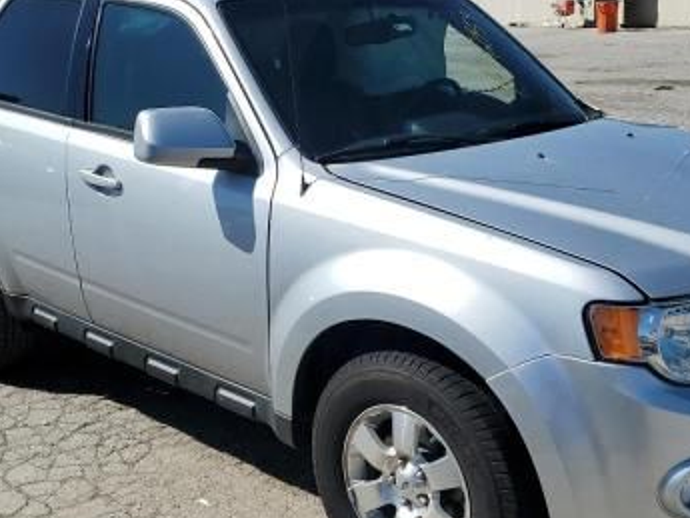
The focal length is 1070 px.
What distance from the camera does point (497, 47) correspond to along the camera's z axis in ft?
14.3

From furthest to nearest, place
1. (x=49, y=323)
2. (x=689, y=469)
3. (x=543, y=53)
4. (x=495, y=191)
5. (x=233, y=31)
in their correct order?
1. (x=543, y=53)
2. (x=49, y=323)
3. (x=233, y=31)
4. (x=495, y=191)
5. (x=689, y=469)

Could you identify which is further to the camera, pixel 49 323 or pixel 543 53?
pixel 543 53

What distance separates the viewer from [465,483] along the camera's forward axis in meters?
2.87

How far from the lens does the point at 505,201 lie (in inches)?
118

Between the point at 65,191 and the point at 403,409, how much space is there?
5.89 ft

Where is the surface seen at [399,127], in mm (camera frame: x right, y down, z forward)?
(183, -446, 3632)

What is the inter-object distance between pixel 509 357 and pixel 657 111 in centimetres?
1157

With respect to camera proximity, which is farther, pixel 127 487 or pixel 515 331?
pixel 127 487

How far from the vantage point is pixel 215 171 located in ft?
11.5

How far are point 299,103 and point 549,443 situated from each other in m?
1.47

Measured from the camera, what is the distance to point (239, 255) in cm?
342

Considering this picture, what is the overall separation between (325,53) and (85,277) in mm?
1282

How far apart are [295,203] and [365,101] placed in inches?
23.6

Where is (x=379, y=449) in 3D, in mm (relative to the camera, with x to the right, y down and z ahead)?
(99, 553, 3107)

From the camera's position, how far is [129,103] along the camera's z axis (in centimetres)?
396

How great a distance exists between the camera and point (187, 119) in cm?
332

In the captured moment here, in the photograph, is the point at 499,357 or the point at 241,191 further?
the point at 241,191

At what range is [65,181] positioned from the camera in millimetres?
4104

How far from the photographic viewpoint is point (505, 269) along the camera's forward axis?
2.73 m

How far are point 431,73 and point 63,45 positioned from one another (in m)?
1.48

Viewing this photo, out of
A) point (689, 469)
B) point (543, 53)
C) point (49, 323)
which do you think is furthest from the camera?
point (543, 53)

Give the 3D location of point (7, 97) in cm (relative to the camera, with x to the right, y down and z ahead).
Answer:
(-141, -67, 454)
